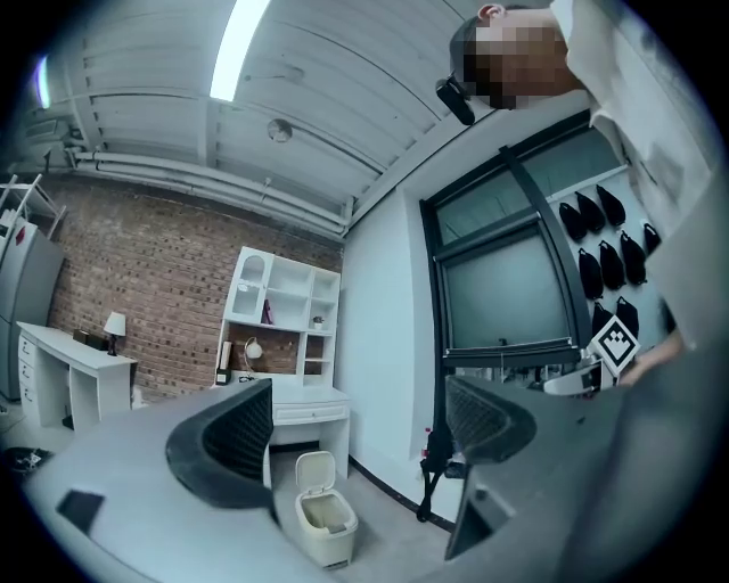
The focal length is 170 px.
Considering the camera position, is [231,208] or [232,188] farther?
[231,208]

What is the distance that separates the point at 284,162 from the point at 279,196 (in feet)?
1.41

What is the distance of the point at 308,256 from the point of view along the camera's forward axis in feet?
6.68

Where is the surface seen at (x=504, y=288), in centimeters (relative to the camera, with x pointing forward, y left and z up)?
(94.6, -93.0, 3.4)

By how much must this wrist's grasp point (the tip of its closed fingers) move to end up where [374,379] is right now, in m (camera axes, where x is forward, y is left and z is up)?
(1.180, -0.086, -0.634)

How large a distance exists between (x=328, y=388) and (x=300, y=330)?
23.02 inches

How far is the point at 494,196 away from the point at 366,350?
172.6cm

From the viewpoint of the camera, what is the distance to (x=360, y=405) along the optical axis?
134.9 cm

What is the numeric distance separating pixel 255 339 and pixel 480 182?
8.142 feet

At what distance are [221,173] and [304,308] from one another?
1591 millimetres

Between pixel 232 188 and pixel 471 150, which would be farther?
pixel 232 188

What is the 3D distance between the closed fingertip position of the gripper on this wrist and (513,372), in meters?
1.14

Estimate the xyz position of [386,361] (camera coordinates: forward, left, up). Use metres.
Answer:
(1.230, -0.181, -0.507)

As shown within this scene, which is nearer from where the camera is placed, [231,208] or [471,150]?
[471,150]

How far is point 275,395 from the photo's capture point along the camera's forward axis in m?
1.04

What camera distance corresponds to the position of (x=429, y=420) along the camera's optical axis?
100.3 centimetres

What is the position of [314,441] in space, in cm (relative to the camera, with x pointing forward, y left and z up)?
(147.8, 50.9, -158.5)

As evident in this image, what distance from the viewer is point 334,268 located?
87.07 inches

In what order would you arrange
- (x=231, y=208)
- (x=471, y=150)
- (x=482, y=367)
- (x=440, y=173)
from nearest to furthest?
(x=482, y=367) < (x=471, y=150) < (x=440, y=173) < (x=231, y=208)

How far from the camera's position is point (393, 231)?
149.5cm

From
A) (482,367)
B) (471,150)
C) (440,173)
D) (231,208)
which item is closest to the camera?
(482,367)

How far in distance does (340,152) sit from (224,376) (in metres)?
2.23

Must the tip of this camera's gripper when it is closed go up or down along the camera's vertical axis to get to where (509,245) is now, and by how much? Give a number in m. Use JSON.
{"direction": "up", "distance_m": 0.386}

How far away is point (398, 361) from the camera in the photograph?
113.4 cm

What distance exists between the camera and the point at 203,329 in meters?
1.24

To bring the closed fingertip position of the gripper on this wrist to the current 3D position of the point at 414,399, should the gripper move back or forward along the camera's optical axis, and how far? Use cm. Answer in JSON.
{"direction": "forward", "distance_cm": 84.7}

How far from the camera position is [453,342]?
3.885 ft
